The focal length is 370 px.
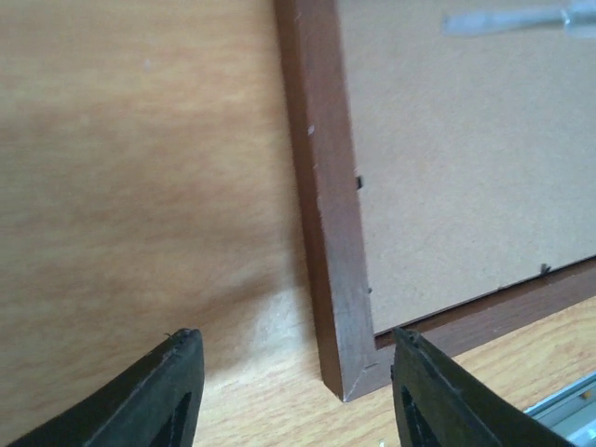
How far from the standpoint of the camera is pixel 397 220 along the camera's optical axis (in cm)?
14.4

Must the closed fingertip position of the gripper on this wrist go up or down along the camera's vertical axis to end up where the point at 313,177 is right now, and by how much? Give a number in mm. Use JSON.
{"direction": "up", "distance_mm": 48}

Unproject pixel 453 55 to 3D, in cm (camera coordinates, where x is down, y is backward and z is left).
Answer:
(-6.6, -14.5, -6.3)

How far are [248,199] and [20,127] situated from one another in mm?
65

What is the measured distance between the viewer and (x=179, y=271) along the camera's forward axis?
11.4 centimetres

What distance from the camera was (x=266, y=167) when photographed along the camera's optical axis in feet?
0.402

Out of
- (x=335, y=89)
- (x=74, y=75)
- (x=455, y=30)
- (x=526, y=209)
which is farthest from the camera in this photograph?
(x=526, y=209)

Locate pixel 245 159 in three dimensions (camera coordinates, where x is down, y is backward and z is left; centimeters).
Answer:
(-2.0, -11.9, 1.6)

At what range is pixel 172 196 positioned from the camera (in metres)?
0.111

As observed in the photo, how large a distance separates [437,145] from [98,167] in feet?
0.399

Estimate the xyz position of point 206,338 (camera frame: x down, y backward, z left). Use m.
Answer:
(0.038, -0.119, 0.029)

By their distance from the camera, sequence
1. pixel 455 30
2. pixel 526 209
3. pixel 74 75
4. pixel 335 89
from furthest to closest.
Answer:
pixel 526 209
pixel 455 30
pixel 335 89
pixel 74 75

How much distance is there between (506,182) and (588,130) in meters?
0.063

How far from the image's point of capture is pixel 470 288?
0.166 meters

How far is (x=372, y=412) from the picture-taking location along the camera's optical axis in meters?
0.149

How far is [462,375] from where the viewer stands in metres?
0.068

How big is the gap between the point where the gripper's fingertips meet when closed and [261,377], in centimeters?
4.1

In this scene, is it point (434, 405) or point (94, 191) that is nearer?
point (434, 405)

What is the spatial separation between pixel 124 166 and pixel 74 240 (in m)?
0.025

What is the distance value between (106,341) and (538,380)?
0.693ft

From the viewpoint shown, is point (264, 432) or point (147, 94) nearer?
point (147, 94)

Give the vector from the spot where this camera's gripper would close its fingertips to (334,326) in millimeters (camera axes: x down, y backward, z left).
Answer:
(2, -28, -13)

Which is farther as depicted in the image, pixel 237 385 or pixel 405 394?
pixel 237 385

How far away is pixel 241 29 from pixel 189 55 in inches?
0.76

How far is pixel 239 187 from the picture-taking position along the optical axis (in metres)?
0.119

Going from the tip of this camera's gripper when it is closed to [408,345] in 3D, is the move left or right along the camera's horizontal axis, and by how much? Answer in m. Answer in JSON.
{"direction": "right", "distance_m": 0.026}

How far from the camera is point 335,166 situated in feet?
0.394
